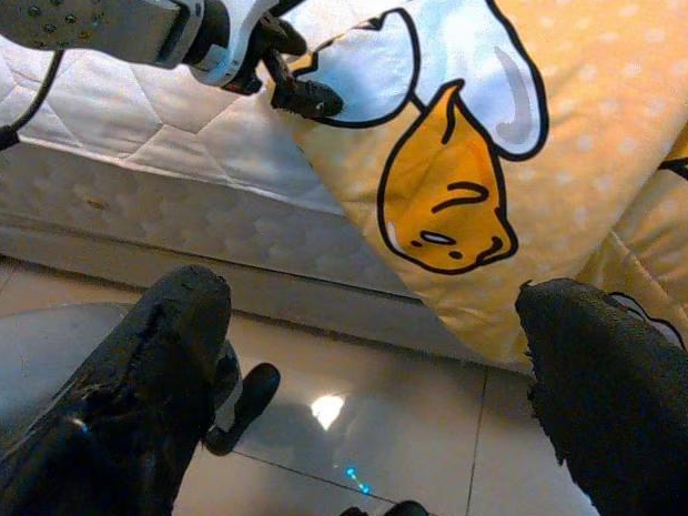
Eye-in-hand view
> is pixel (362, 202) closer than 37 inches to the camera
yes
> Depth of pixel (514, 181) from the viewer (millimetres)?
341 millimetres
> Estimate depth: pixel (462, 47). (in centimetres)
34.5 centimetres
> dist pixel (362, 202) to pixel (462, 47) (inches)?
5.9 inches
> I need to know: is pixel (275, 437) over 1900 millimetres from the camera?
no
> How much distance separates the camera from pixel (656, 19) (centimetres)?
30.2 centimetres
